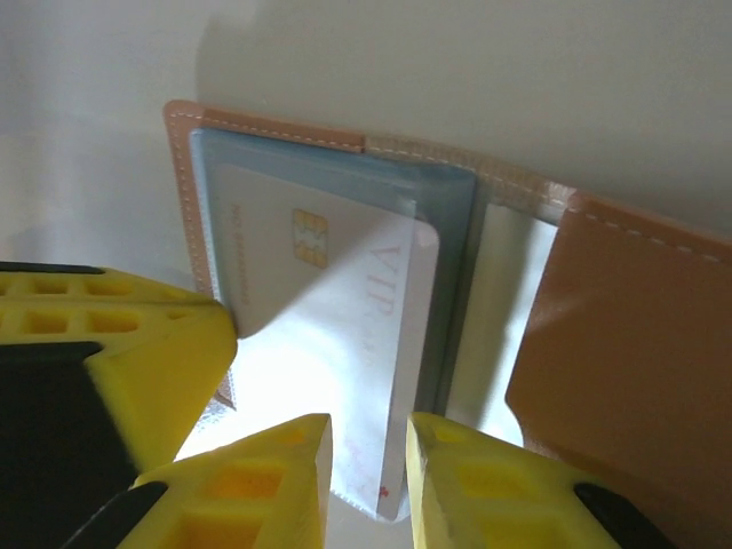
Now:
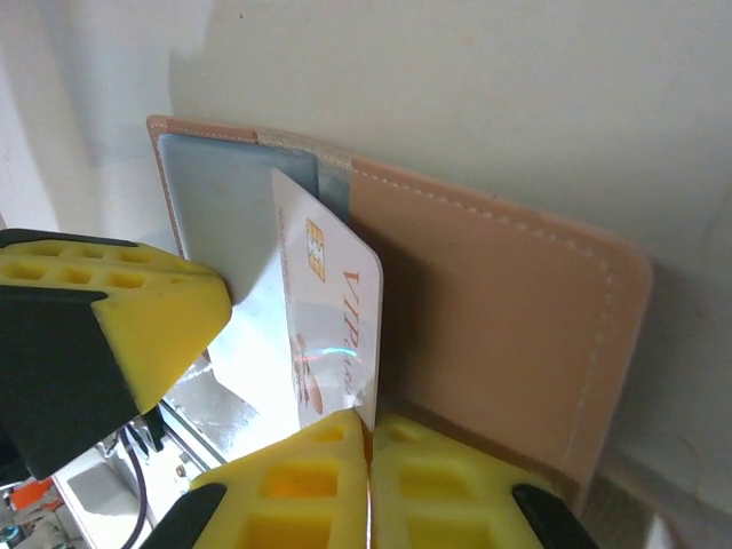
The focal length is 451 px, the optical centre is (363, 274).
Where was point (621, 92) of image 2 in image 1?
out of view
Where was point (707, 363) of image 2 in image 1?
out of view
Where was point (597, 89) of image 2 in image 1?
out of view
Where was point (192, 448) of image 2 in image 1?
hidden
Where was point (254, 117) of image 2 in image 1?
[367, 116]
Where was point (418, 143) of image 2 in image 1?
[675, 178]
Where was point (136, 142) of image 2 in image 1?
[122, 129]
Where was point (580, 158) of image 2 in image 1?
out of view
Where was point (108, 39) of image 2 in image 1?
out of view
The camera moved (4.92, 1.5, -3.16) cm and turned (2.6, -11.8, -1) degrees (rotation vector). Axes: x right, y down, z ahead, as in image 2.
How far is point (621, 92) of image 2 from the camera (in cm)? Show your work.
Match in image 1: out of view, so can't triangulate
Depth by eye ≈ 6.1 cm
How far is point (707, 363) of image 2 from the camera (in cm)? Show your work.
Match in image 1: out of view, so can't triangulate
Depth by eye ≈ 6.7 cm
